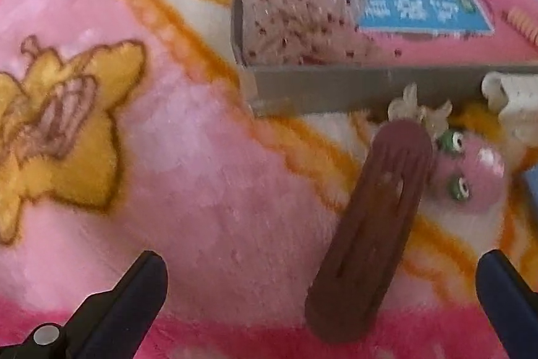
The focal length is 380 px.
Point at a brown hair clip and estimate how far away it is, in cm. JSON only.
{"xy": [370, 228], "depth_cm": 17.4}
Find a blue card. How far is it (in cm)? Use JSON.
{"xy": [422, 5], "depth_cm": 29.6}
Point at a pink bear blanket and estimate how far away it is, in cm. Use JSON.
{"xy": [73, 191], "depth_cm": 17.5}
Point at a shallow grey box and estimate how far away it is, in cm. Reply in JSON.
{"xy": [419, 80], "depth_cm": 20.9}
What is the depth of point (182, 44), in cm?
26.2
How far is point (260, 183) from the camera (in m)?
0.197
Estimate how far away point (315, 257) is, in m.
0.175
